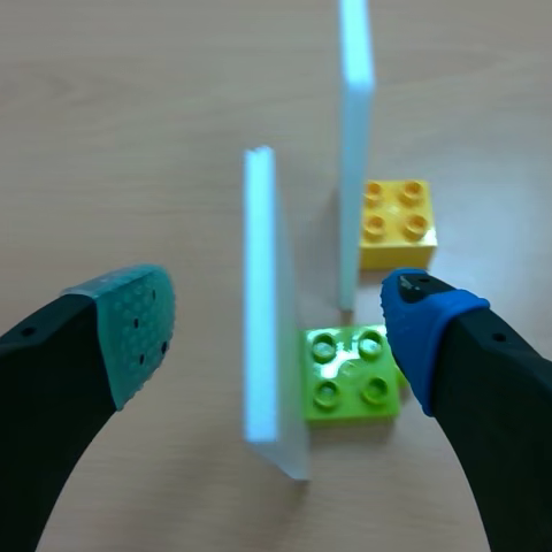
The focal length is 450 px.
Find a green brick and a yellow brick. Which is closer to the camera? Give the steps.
Green brick: pixel (347, 373), depth: about 16.0 cm
Yellow brick: pixel (396, 214), depth: about 18.2 cm
Comparison: 16.0 < 18.2
Closer to the camera: green brick
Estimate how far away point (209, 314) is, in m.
0.196
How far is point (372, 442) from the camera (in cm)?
16.7
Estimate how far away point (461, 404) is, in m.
0.103
